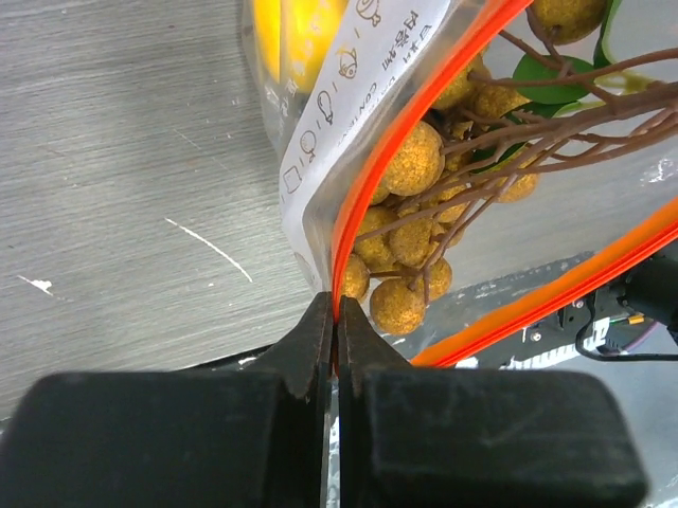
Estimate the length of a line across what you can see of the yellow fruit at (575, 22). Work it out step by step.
Actual size ≈ 2.1 cm
Endpoints: (540, 22), (601, 22)
Apparent size = 601 - 540 = 61 px
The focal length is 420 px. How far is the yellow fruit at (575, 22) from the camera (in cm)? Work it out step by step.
Distance from the camera = focal length × actual size / apparent size = 420 × 2.1 / 61 = 14.5 cm
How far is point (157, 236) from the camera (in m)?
0.297
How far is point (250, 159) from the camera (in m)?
0.296
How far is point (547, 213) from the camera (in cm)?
38.9
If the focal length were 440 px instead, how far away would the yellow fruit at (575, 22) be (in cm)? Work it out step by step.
Distance from the camera = focal length × actual size / apparent size = 440 × 2.1 / 61 = 15.1 cm
